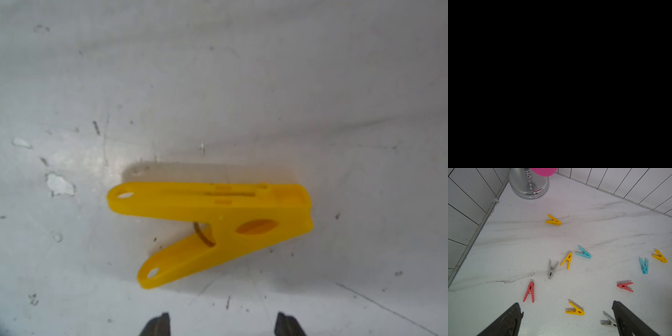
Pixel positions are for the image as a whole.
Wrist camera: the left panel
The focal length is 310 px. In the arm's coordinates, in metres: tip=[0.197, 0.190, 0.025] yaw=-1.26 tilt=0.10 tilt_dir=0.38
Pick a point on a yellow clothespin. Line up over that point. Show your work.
Yellow clothespin: at (213, 226)
Where the gripper would land: (226, 294)
Offset right in the picture ≈ -0.004 m
Offset up in the picture ≈ 0.033 m
Picture right, in the arm's axes = (cos(yaw), sin(yaw)) = (cos(-1.26), sin(-1.26)) = (0.306, -0.952)
Picture up, in the arm's axes = (-sin(yaw), cos(yaw)) = (0.952, 0.306)
Move = offset right × picture right + offset up × picture up = -0.004 × (0.306, -0.952) + 0.033 × (0.952, 0.306) = (0.030, 0.014) m
New position = tip + move = (0.197, 0.190) + (0.030, 0.014) = (0.227, 0.204) m
Length of the move = √(0.030² + 0.014²) = 0.033 m
Lined up before moving (within 0.02 m)? 0.033 ≥ 0.02, so no
